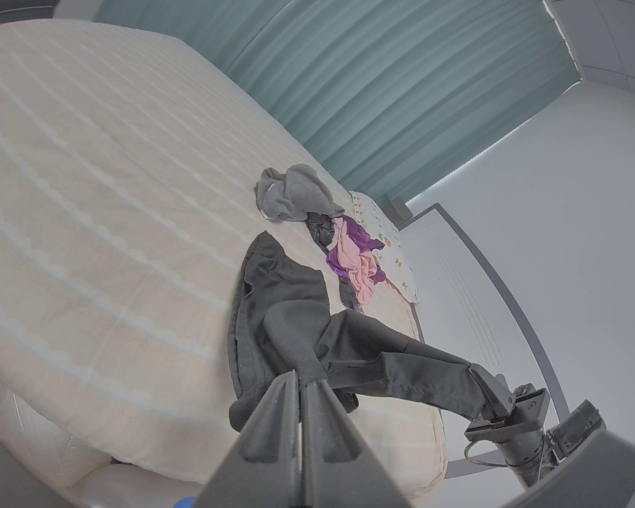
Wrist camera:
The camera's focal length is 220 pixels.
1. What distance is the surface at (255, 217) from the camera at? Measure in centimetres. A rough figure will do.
47 cm
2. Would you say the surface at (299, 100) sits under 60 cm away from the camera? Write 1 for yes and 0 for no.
0
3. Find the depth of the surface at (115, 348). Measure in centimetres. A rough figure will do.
15 cm
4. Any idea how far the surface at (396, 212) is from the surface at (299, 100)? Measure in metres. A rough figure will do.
1.09 m
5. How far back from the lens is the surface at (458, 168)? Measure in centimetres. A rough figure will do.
155 cm
